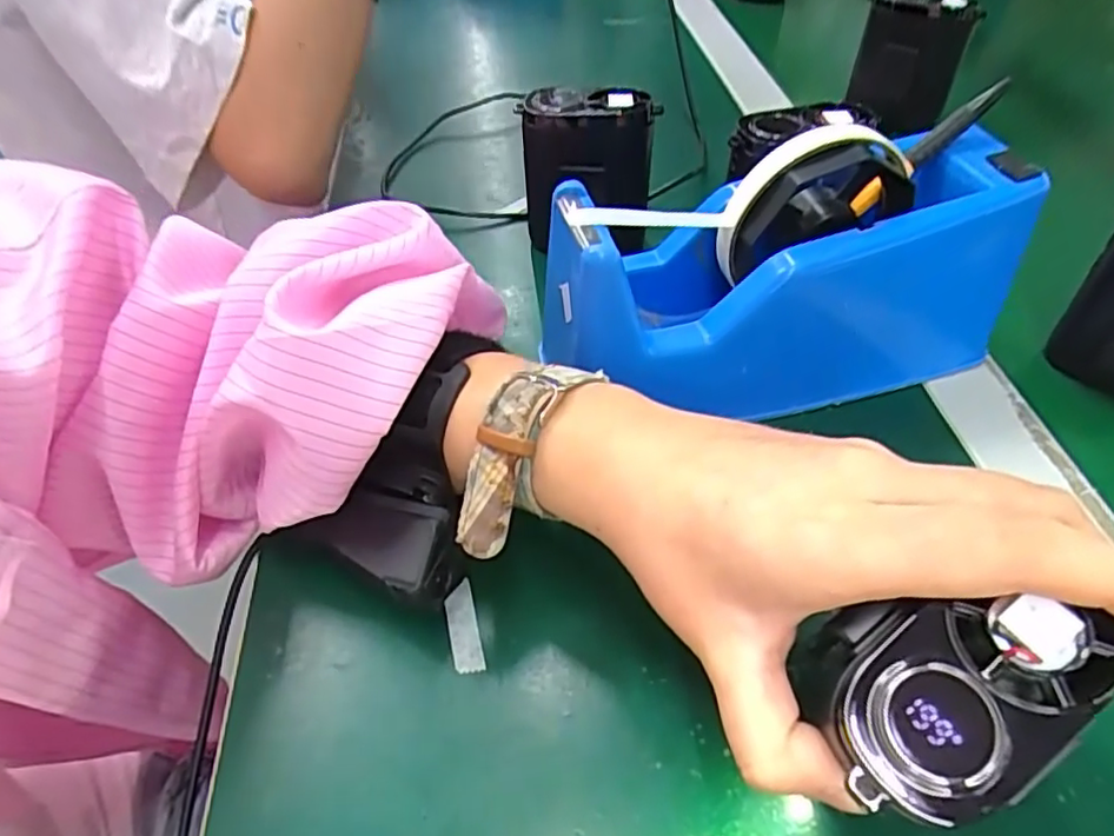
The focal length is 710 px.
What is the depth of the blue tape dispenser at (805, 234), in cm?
30.7
